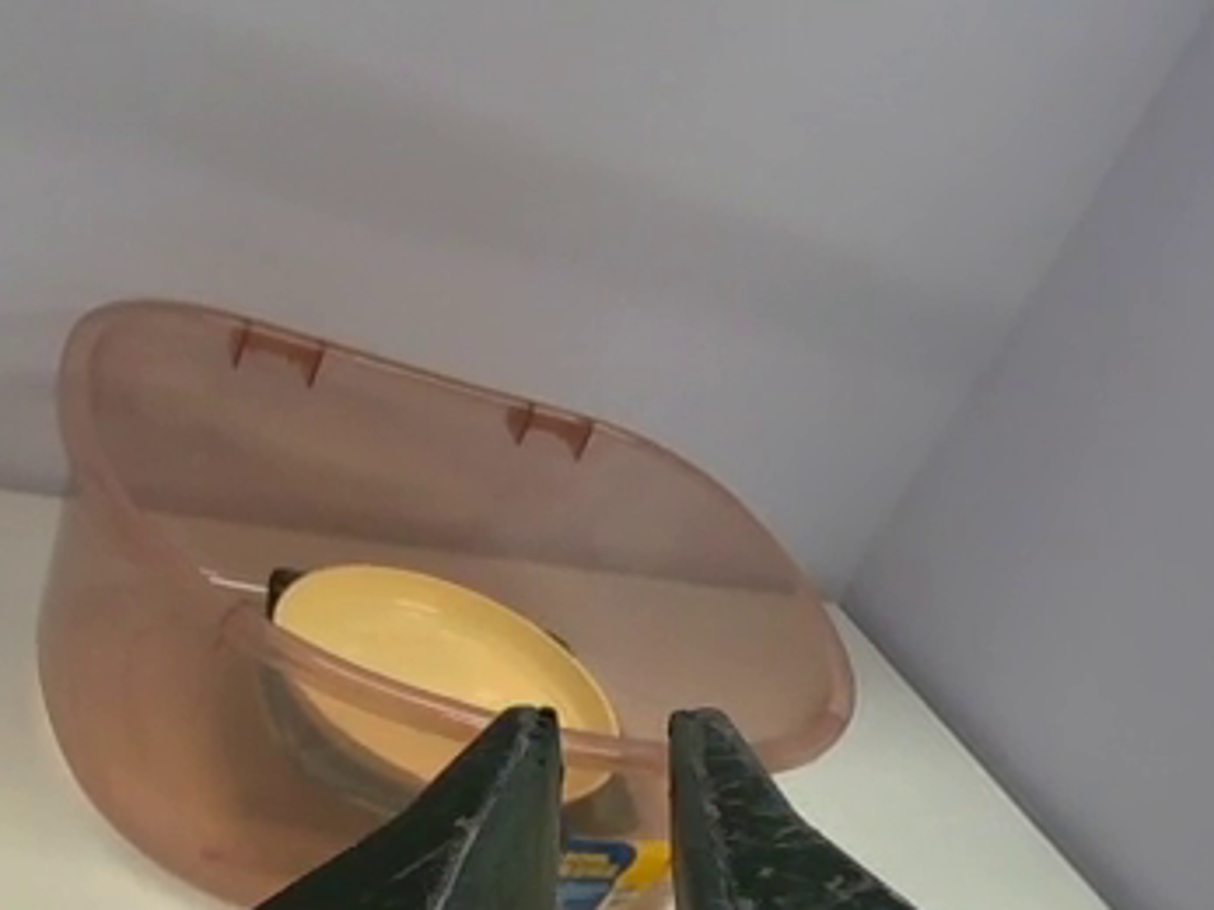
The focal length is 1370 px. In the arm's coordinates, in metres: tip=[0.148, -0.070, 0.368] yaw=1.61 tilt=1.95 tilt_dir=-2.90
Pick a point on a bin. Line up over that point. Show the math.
Bin: pixel (166, 670)
Where the gripper would land: below the picture
Error right in the picture ≈ -0.089 m
Error up in the picture ≈ 0.346 m
Picture right, in the arm's axes = (cos(yaw), sin(yaw)) = (cos(1.61), sin(1.61)) = (-0.039, 0.999)
Picture up, in the arm's axes = (-sin(yaw), cos(yaw)) = (-0.999, -0.039)
Move = error right × picture right + error up × picture up = -0.089 × (-0.039, 0.999) + 0.346 × (-0.999, -0.039) = (-0.342, -0.102) m
Goal = tip + move = (0.148, -0.070) + (-0.342, -0.102) = (-0.194, -0.172) m
Distance to move = √((-0.342)² + (-0.102)²) = 0.357 m
Lined up before moving (within 0.02 m)? 0.357 ≥ 0.02, so no
